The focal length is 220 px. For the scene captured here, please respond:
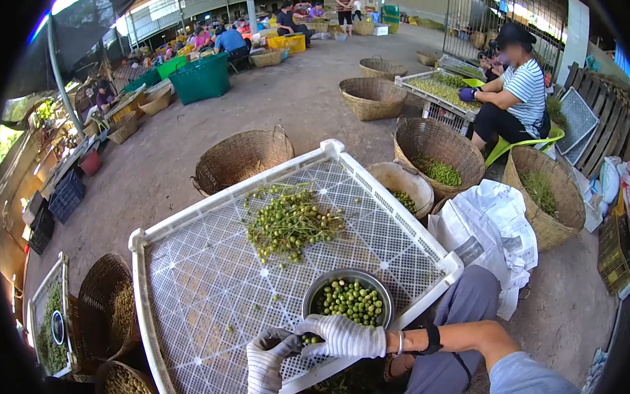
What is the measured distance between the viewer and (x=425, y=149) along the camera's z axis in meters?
1.24

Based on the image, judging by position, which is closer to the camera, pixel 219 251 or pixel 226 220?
pixel 219 251

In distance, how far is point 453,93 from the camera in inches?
49.18

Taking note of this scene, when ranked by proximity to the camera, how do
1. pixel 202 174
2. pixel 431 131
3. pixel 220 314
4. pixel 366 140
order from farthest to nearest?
pixel 366 140
pixel 431 131
pixel 202 174
pixel 220 314

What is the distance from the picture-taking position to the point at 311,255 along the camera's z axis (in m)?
0.55

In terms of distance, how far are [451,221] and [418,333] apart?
1.857 ft

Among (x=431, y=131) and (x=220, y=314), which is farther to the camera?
(x=431, y=131)

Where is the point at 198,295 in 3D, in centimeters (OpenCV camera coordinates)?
(-30.8, 25.5, 47.4)

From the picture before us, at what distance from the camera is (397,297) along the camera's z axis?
448 millimetres

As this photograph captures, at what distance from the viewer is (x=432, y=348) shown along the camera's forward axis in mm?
270

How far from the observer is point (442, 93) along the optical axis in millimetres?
1214

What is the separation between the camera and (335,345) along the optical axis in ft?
0.95

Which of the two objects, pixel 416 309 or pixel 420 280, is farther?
pixel 420 280

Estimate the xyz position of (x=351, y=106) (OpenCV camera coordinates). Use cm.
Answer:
(26.4, -68.0, 152.2)

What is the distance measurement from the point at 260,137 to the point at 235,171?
248 millimetres

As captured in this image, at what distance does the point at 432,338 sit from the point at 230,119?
2031mm

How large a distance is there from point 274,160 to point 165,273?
0.89 meters

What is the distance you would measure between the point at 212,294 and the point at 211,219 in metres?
0.25

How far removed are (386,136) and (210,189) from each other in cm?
119.9

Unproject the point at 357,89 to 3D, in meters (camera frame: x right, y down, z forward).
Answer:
(0.376, -0.977, 1.779)

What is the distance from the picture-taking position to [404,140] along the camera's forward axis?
45.97 inches

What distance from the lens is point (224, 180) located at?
3.953 ft

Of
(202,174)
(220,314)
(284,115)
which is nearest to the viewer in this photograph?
(220,314)
